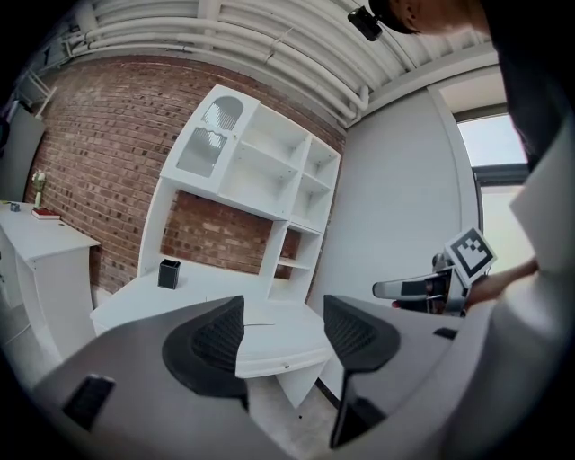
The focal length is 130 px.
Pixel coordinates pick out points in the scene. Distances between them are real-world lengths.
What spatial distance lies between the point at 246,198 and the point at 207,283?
2.035 feet

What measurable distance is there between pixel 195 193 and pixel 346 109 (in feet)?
5.061

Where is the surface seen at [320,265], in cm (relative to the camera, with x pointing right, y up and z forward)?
(33.6, -35.6, 131.7)

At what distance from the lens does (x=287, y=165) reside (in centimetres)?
78.8

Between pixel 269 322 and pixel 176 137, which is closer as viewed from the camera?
pixel 269 322

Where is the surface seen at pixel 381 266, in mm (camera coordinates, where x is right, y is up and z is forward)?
(654, -251, 813)

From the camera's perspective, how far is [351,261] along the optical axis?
1031 millimetres

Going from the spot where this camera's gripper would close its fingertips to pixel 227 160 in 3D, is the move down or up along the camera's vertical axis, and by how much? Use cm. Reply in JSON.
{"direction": "up", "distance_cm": 40.8}

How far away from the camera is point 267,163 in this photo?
81.5 cm

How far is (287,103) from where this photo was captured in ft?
3.573

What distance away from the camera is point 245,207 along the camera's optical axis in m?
0.782

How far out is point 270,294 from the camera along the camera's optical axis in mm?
864

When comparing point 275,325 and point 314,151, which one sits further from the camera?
point 314,151

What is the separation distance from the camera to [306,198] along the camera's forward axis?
1.142 metres

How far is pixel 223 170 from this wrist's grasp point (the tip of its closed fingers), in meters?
0.692

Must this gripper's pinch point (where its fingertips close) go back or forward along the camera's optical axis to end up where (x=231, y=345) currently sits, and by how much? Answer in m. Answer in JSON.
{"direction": "back", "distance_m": 0.041}

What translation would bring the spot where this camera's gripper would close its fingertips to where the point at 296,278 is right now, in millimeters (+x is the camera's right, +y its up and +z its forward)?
(64, -320, 910)

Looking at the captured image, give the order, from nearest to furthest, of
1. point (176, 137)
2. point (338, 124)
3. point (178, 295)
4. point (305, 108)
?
1. point (178, 295)
2. point (176, 137)
3. point (305, 108)
4. point (338, 124)

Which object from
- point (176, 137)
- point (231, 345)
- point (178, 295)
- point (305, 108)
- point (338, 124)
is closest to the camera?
point (231, 345)

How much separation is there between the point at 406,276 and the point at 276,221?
0.930 meters

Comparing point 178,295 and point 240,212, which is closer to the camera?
point 178,295

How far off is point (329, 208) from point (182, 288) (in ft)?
3.382

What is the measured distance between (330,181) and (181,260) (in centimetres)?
119.0

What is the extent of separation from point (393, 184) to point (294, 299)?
1.136 meters

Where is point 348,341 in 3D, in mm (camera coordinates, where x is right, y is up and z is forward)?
(35, -64, 61)

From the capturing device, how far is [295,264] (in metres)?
0.860

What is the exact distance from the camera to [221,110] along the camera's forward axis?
571 mm
